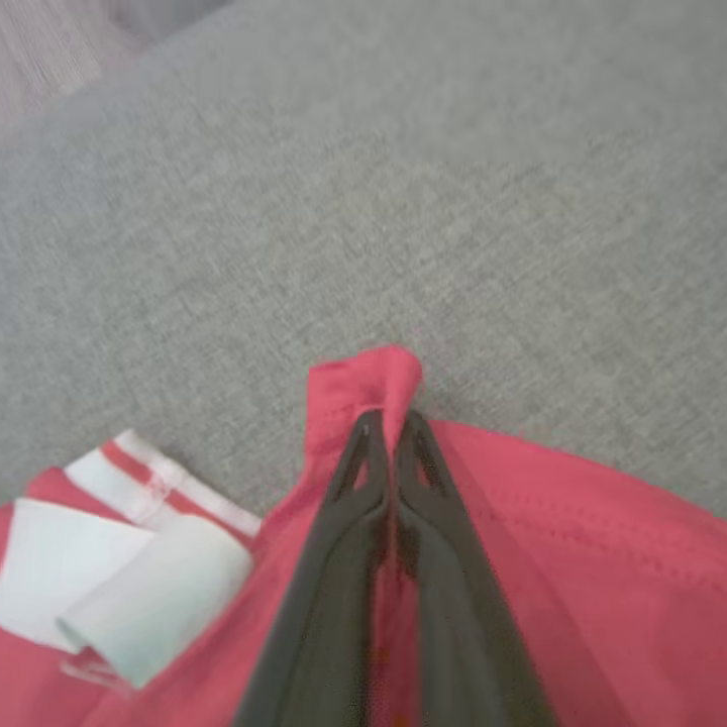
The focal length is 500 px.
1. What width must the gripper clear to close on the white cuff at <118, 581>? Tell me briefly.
Best guess: 0.8 inches.
